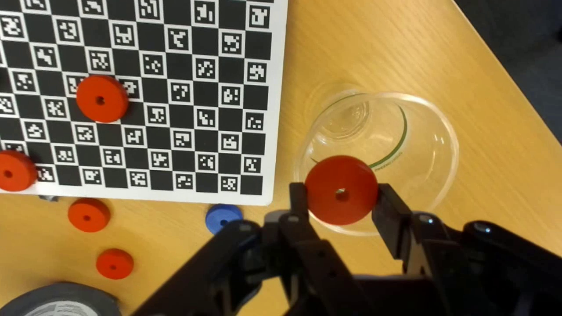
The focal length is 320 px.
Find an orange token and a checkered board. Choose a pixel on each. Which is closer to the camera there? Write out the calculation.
Orange token: at (341, 173), depth ≈ 16.1 cm
Checkered board: at (274, 131), depth ≈ 27.2 cm
Comparison: 16.1 < 27.2
Closer: orange token
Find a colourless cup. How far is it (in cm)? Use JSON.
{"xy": [423, 153], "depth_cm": 30.4}
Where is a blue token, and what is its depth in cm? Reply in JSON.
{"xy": [219, 216], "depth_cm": 31.9}
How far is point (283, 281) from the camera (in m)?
0.12
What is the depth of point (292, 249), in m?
0.10
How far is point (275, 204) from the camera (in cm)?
32.7
